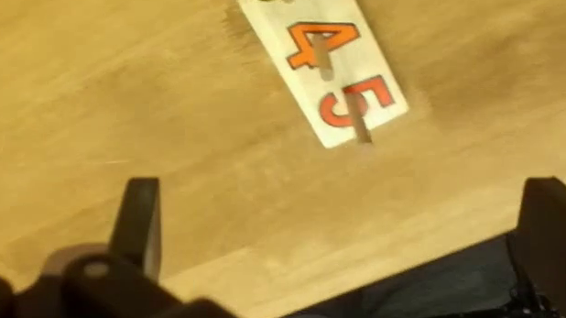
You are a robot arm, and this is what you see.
Camera-to-wooden platform near [313, 10] range? A rough figure will do. Use a full sentence.
The wooden platform near [313, 10] appears at a camera distance of 14 in.
the depth at point [526, 99]? A rough figure will do. Use a full sentence.
Judging by eye, point [526, 99] is 16 in from the camera.
Give me the direct distance from point [560, 213] to the wooden platform near [313, 10]. A rough figure will do. Use a full sentence.
A straight line from point [560, 213] to the wooden platform near [313, 10] would be 9 in long.
Compute the depth of point [402, 85] in camera coordinates. A rough figure will do. Use a full sentence.
In camera coordinates, point [402, 85] has a depth of 16 in.
